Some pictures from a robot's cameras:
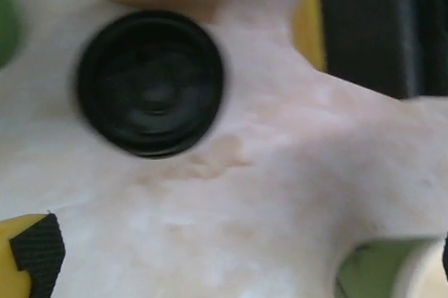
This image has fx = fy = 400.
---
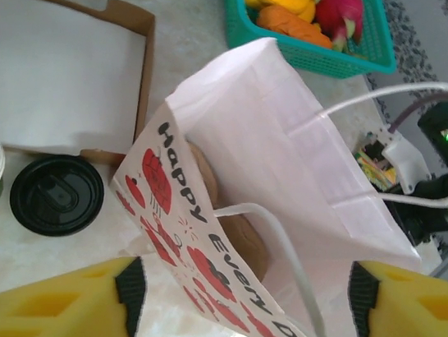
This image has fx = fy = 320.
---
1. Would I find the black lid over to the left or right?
Left
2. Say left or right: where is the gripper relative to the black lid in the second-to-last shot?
Right
